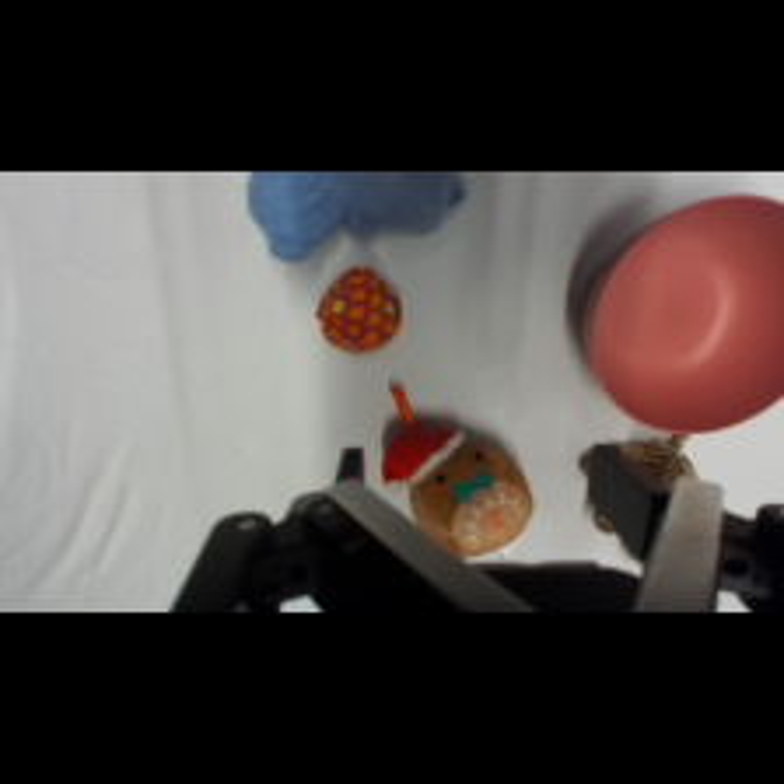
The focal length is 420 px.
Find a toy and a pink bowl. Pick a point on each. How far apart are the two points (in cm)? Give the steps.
Toy: at (470, 495), depth ≈ 33.8 cm
Pink bowl: at (687, 334), depth ≈ 36.2 cm
Difference in the image plane ≈ 23.2 cm
Depth difference = 36.2 - 33.8 = 2.4 cm
Total distance = √(difference in the image plane² + depth difference²) = √(23.2² + 2.4²) = 23.3 cm
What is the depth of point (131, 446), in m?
0.411
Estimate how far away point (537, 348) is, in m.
0.378
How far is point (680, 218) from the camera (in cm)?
30.4
